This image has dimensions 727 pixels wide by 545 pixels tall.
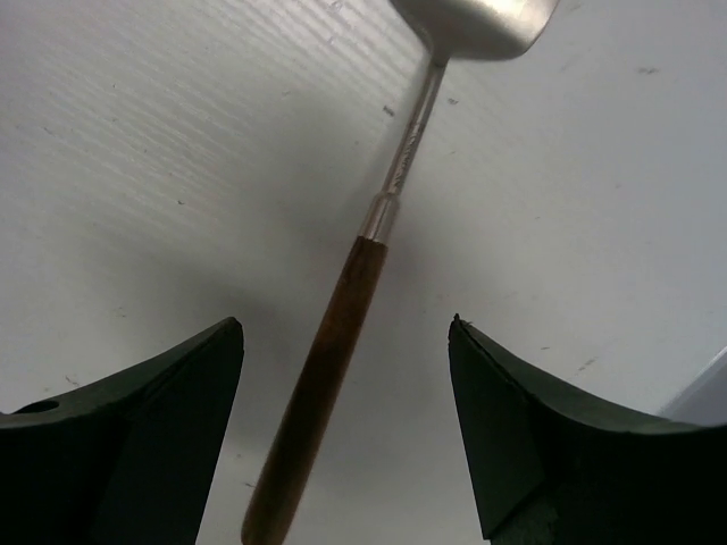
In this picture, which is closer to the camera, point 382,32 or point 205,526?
point 382,32

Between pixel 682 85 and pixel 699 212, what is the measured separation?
53 mm

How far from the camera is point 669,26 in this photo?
0.153 meters

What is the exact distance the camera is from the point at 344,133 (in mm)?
153

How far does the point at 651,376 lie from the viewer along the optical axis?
213 mm

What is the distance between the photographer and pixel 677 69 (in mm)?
159

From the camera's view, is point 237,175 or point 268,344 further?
point 268,344

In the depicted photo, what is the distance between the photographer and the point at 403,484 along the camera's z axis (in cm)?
22.1

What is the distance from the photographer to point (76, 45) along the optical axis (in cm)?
13.4

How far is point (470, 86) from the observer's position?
5.99 inches

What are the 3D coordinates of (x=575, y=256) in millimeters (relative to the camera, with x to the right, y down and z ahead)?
(87, -10, 183)

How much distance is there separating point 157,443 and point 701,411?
10.12 inches

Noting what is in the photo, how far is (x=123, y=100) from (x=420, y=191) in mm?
104

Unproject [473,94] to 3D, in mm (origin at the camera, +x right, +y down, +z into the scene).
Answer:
(38, -64, 153)

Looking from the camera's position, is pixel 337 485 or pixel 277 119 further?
pixel 337 485

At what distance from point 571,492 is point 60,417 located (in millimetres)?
77

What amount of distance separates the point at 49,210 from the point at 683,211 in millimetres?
241

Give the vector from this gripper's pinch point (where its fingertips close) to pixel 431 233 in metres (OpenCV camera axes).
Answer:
(0.032, -0.034, 0.021)

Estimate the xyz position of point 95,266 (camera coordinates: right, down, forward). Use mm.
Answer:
(-97, -5, 160)

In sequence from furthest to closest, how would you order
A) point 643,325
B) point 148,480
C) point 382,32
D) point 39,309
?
point 643,325 > point 39,309 > point 382,32 > point 148,480

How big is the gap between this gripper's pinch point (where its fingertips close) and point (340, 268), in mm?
30

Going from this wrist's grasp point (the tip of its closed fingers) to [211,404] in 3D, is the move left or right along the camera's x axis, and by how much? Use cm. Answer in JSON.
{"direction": "left", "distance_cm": 3.5}

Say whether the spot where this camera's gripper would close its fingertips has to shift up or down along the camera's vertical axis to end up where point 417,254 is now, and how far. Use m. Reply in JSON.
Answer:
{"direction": "up", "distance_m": 0.026}

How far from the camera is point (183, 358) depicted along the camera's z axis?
4.14 inches

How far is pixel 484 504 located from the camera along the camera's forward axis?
4.29 inches

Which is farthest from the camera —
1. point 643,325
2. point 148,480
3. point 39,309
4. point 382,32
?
point 643,325

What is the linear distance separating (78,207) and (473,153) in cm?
14.0
